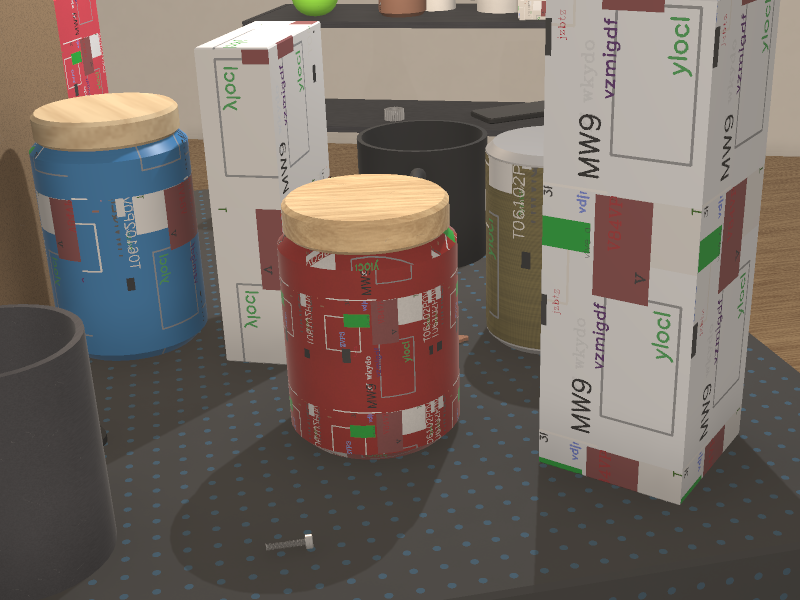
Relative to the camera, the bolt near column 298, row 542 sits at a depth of 42.9 cm.
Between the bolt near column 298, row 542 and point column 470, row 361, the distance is 18.3 cm.
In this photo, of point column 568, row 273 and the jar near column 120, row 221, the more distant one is the jar near column 120, row 221.
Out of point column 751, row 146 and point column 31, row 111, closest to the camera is point column 751, row 146.
